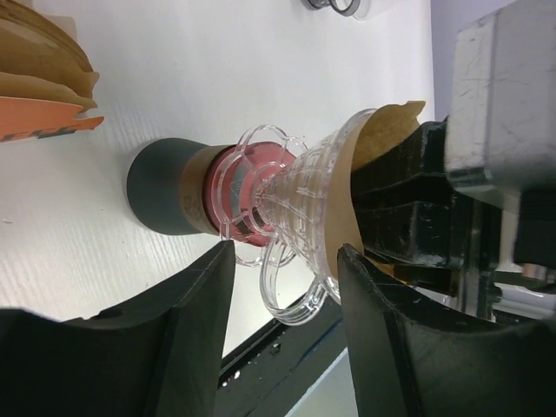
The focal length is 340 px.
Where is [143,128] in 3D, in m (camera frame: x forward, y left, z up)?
(0.297, 0.122, 0.071)

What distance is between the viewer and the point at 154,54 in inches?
11.71

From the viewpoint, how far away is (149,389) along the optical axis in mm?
66

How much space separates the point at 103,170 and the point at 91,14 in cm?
12.0

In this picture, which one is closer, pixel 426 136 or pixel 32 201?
pixel 426 136

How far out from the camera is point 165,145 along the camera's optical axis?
294mm

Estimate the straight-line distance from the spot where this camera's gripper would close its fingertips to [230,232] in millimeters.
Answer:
78

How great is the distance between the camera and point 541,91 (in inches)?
2.46

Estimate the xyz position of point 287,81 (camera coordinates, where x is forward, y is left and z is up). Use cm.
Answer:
(42.1, -0.6, 15.9)

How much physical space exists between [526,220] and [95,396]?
83 millimetres

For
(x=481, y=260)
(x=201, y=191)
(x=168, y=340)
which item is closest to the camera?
(x=168, y=340)

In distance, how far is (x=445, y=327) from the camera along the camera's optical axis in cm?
6.3

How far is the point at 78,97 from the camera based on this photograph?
0.639ft

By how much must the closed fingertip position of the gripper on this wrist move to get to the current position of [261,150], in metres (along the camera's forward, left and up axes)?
(0.064, 0.014, 0.056)

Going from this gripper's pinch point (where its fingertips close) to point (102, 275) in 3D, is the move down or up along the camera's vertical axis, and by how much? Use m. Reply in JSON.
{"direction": "down", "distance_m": 0.037}

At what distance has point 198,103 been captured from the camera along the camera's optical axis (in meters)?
0.33

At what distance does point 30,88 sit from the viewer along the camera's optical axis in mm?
163

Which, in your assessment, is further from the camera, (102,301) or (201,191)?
(102,301)

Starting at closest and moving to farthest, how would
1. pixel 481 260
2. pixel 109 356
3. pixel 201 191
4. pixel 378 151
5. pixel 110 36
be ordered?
pixel 109 356, pixel 481 260, pixel 378 151, pixel 201 191, pixel 110 36

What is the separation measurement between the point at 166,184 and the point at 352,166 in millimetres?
157

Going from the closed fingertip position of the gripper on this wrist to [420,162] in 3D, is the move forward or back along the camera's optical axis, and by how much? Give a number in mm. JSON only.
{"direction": "back", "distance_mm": 28}

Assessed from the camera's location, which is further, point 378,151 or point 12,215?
point 12,215

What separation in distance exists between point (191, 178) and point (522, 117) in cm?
20.7

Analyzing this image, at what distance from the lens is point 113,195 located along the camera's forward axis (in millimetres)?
283

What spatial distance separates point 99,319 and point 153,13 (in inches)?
12.03

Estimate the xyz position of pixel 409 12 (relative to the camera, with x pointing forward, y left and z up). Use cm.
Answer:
(64.8, -24.5, 37.9)
